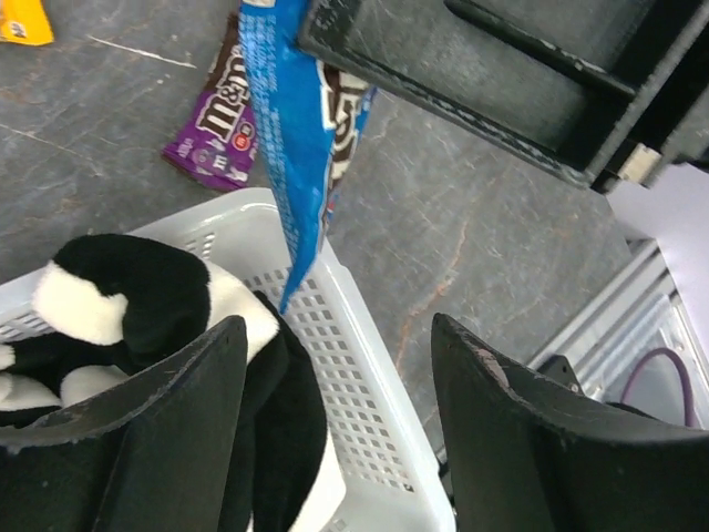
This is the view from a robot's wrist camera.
What depth does the camera see the surface at x=270, y=55 at?
(A) 27.3 centimeters
(B) 18.0 centimeters
(C) 41.5 centimeters
(D) 11.8 centimeters
Answer:
D
Compute the depth of the surface at x=122, y=191 in camera coordinates.
(A) 124.8 centimeters
(B) 248.3 centimeters
(C) 31.5 centimeters
(D) 62.8 centimeters
Answer:
C
closer to camera: the surface at x=167, y=384 or the surface at x=126, y=477?
(A) the surface at x=167, y=384
(B) the surface at x=126, y=477
Answer:
B
Relative to the camera, is the surface at x=78, y=232 farther off than the surface at x=359, y=48?
(A) No
(B) Yes
Answer:
B
How far is the surface at x=383, y=379 from where the picture was taken?
(A) 43.0 centimeters
(B) 27.9 centimeters
(C) 11.7 centimeters
(D) 18.1 centimeters
Answer:
B
